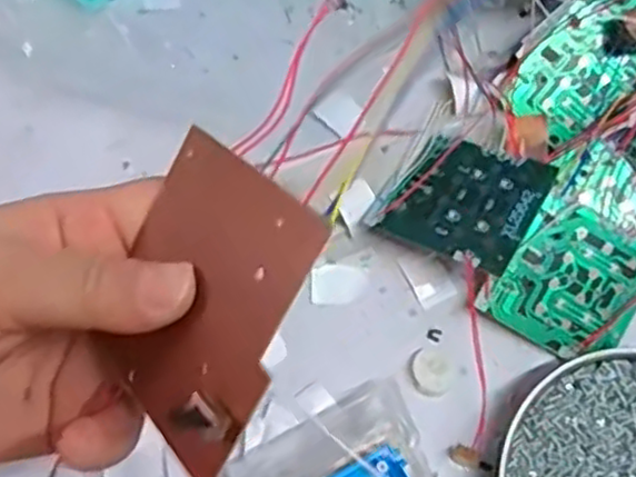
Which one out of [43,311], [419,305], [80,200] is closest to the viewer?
[43,311]

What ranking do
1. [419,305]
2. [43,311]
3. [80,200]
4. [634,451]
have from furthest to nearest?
[419,305], [634,451], [80,200], [43,311]

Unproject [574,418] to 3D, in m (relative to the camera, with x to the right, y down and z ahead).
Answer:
(0.118, 0.083, 0.348)

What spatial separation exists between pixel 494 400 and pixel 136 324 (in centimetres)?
22.9

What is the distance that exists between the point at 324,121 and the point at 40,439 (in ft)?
0.750

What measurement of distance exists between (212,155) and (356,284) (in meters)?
0.185

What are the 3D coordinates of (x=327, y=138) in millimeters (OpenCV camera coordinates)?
(5, -53, 400)

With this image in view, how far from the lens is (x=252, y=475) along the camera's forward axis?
0.321 metres

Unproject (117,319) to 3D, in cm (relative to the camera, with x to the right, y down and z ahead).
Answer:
(-5.3, 2.1, 19.4)

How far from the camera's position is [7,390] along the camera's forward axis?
220 millimetres

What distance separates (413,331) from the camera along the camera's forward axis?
377mm

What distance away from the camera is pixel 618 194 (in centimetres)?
38.5

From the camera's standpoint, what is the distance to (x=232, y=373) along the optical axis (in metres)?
0.180

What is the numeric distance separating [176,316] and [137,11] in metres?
0.276

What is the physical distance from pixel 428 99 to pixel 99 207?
235mm

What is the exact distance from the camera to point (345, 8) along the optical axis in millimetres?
434

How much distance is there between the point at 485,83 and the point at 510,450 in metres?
0.191

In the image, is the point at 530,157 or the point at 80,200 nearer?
the point at 80,200

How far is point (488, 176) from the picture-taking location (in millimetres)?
386

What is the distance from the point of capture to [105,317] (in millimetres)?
194

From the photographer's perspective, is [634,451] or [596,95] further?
[596,95]

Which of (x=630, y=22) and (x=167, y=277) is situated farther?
(x=630, y=22)

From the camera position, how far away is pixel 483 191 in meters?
0.379
